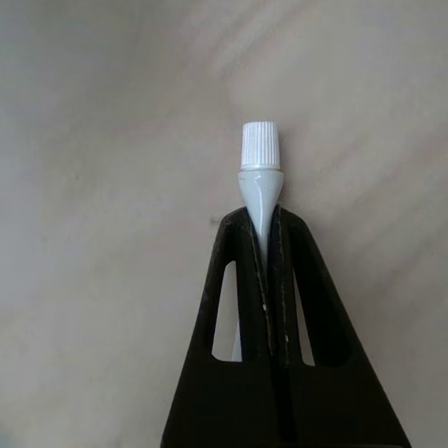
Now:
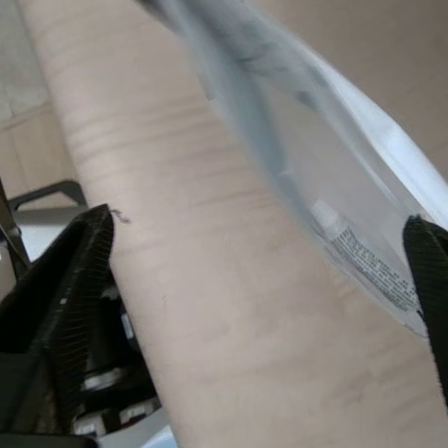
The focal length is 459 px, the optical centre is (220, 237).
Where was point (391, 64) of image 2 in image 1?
out of view
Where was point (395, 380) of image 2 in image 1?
[379, 231]
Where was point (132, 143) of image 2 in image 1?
out of view
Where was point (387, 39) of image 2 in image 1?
out of view
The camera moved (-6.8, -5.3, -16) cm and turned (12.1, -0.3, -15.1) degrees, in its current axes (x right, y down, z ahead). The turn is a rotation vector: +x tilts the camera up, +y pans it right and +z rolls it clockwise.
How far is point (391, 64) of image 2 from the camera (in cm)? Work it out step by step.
Match in image 1: out of view, so can't triangulate
Depth by eye ≈ 30.8 cm
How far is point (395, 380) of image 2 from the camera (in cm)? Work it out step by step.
Match in image 1: (379, 231)
Lens distortion: small
Corrected for the turn = (379, 231) rotated by (-12.1, 0.3, 15.1) degrees = (369, 372)
Shift in x = 369 - 395 = -26 px
Pixels from centre = 369 - 220 = 149 px
Depth = (focal length * move right - pixels from centre * move ahead) / shift = (459 * (-6.8) - 149 * (-16)) / (-26) = (-3121.2 - (-2384)) / (-26) = -737.2 / (-26) = 28.4 cm
